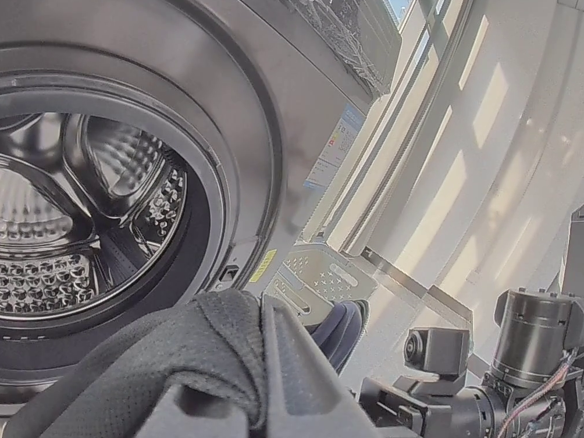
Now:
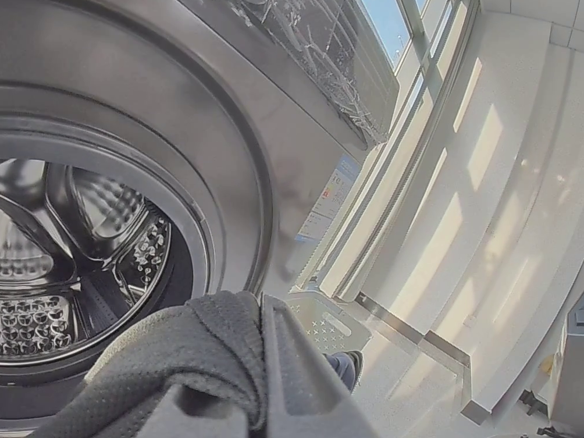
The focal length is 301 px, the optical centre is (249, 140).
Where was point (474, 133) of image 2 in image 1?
[479, 91]
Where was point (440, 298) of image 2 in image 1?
[443, 254]
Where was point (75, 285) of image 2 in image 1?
[95, 243]
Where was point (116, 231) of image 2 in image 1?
[130, 190]
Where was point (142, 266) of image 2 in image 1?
[157, 221]
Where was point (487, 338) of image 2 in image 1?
[489, 294]
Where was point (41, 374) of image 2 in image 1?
[67, 326]
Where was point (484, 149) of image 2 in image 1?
[490, 108]
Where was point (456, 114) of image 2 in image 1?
[462, 72]
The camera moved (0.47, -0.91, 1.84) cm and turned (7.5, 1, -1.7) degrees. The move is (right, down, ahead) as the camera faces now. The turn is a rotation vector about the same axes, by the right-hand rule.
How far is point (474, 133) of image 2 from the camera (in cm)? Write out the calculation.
In image 1: (479, 91)
Lens distortion: too large to triangulate
Estimated depth ≈ 209.0 cm
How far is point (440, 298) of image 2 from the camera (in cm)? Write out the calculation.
In image 1: (443, 254)
Lens distortion: too large to triangulate
Estimated depth ≈ 186.2 cm
